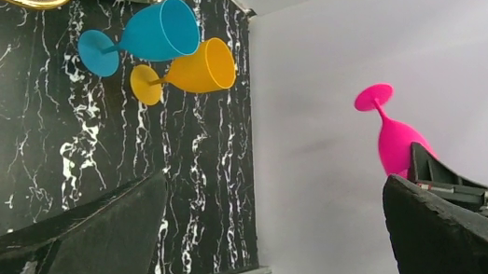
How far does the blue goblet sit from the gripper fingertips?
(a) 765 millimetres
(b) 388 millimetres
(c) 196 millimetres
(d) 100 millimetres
b
